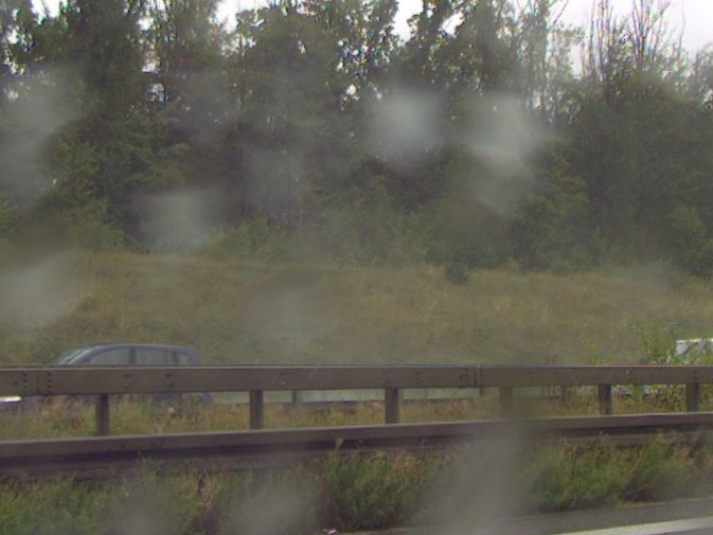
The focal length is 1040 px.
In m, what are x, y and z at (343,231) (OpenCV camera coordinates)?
(-0.89, -2.05, 62.10)

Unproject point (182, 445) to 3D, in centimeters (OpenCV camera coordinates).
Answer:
(-125, 123, 736)

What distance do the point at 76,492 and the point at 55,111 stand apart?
49.0 meters

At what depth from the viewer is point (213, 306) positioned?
37963 millimetres

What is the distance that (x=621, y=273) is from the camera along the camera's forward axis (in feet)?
197

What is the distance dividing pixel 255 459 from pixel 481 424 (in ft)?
7.48

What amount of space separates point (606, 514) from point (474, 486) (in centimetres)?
145

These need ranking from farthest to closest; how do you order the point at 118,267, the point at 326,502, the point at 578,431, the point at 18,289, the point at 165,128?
1. the point at 165,128
2. the point at 118,267
3. the point at 18,289
4. the point at 578,431
5. the point at 326,502

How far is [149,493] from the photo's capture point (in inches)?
273

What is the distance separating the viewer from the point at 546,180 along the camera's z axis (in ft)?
233

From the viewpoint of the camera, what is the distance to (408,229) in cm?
6260

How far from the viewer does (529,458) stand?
9000mm

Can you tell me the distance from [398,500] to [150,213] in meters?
48.0

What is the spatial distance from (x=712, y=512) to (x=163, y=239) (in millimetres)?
39538

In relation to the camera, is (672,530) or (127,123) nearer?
(672,530)

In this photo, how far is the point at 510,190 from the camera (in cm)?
7053

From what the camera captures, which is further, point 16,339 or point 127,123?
point 127,123

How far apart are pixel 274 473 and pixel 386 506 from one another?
38.6 inches

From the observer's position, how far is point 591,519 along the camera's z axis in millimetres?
9224

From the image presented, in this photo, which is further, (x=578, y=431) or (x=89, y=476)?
(x=578, y=431)

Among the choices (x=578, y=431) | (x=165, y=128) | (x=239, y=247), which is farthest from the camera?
(x=165, y=128)

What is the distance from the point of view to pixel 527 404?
11.2 metres

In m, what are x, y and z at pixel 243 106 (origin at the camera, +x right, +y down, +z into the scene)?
(-7.91, -10.66, 71.97)
